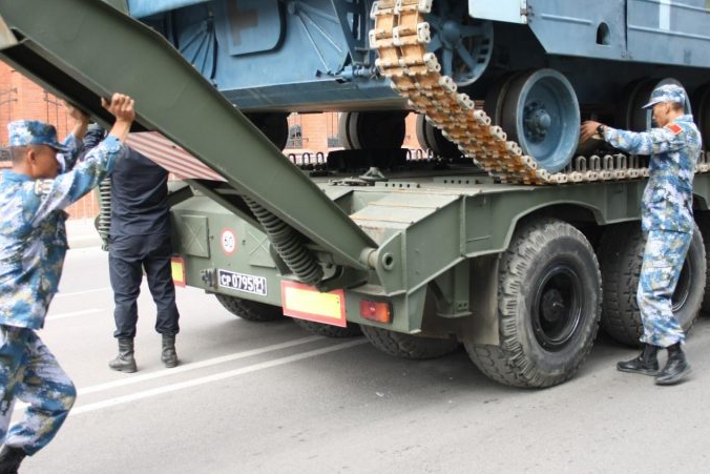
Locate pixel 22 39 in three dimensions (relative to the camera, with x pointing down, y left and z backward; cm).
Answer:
(-74, 125, -356)

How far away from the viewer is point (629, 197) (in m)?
6.61

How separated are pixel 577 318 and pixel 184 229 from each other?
107 inches

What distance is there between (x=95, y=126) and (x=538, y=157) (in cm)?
310

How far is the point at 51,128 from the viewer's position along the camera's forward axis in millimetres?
4109

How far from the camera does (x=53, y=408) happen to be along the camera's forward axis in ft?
14.0

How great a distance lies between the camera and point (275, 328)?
7.83 meters

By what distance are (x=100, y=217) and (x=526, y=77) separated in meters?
3.30

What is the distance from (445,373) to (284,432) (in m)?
1.48

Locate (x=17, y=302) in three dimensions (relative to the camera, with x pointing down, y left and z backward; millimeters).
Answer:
(273, 1417, -4001)

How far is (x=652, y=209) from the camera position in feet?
20.1

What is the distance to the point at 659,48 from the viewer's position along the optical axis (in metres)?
6.60

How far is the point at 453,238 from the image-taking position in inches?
207

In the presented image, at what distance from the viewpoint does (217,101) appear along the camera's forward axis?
13.9 feet

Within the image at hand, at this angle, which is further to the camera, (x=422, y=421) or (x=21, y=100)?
(x=21, y=100)

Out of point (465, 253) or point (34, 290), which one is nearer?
point (34, 290)

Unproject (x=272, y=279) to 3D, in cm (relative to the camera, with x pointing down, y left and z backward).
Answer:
(26, 51, -589)

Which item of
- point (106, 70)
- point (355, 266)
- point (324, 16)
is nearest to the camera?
point (106, 70)

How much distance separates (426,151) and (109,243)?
345cm

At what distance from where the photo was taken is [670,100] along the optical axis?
19.8ft

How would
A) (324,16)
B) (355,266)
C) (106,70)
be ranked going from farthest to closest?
(324,16)
(355,266)
(106,70)

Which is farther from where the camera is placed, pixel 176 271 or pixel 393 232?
pixel 176 271

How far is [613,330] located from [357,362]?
185 cm
